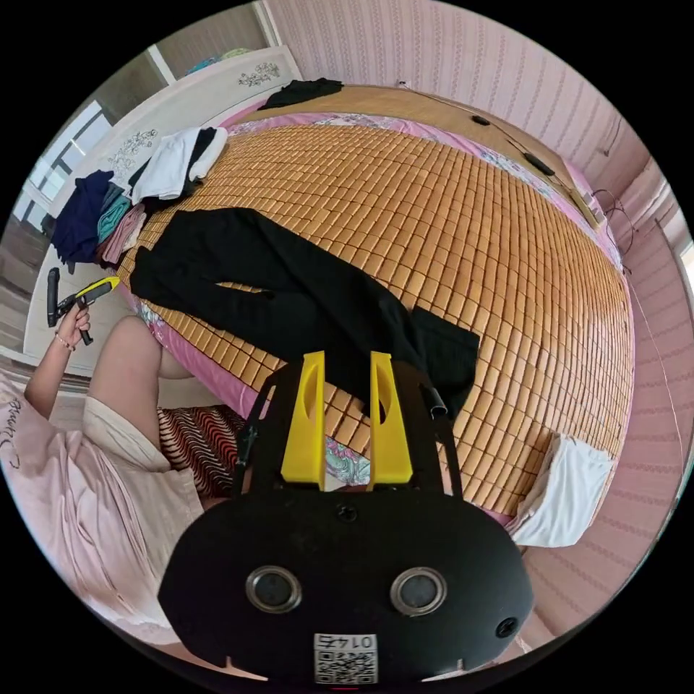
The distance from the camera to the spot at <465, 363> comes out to twenty-five centimetres.
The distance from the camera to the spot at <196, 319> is thirty-one centimetres.
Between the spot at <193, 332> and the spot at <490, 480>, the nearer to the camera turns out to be the spot at <490, 480>.
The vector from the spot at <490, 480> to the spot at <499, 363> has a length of eighteen centimetres.
